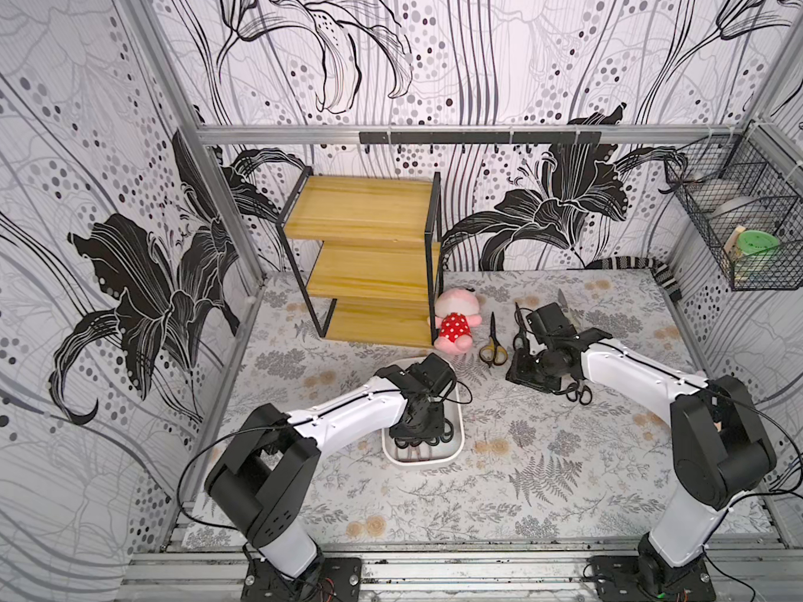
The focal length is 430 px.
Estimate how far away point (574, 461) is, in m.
0.887
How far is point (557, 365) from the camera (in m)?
0.707
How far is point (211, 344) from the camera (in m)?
1.044
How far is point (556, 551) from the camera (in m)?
0.794
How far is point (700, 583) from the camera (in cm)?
74.3
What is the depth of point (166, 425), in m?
0.880
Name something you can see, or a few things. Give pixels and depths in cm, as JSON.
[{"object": "green lid in basket", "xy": [750, 241], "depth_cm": 81.3}, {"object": "wooden shelf black frame", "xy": [364, 253], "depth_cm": 106.4}, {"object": "pink plush pig toy", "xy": [456, 310], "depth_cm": 107.9}, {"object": "aluminium base rail", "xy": [746, 579], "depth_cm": 75.6}]
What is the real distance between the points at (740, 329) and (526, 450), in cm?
57.2
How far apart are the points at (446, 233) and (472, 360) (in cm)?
36.3
